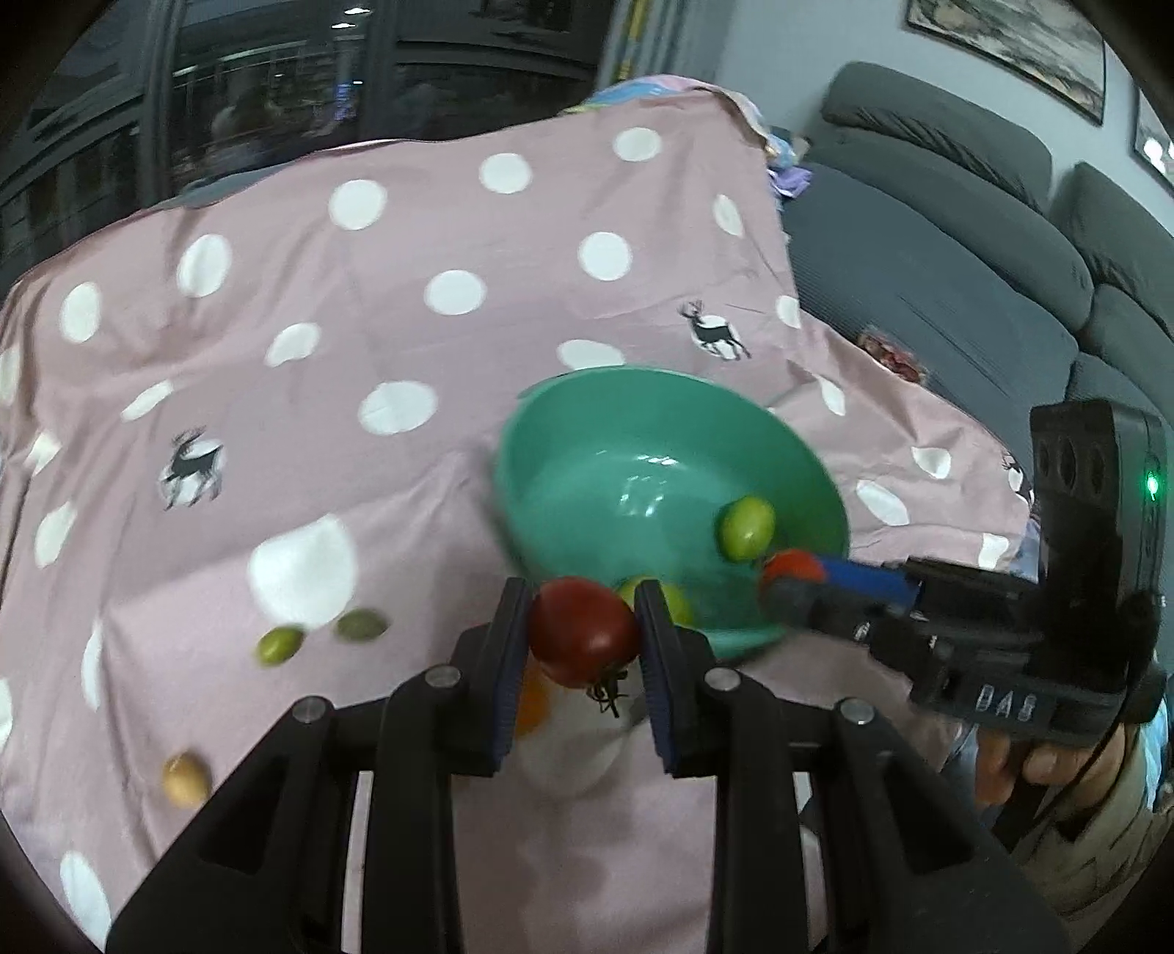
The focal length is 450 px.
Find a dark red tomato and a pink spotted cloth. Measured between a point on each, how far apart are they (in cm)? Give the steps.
Dark red tomato: pixel (585, 630), depth ≈ 10.4 cm
Pink spotted cloth: pixel (299, 362), depth ≈ 38.5 cm
Difference across the image ≈ 33.7 cm
Depth difference = 38.5 − 10.4 = 28.1 cm
Straight-line distance = √(difference across the image² + depth difference²) = √(33.7² + 28.1²) = 43.9 cm
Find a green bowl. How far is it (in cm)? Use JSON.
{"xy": [617, 472], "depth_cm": 33.5}
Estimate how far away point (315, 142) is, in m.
0.728
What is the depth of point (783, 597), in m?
0.146
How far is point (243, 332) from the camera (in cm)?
38.8
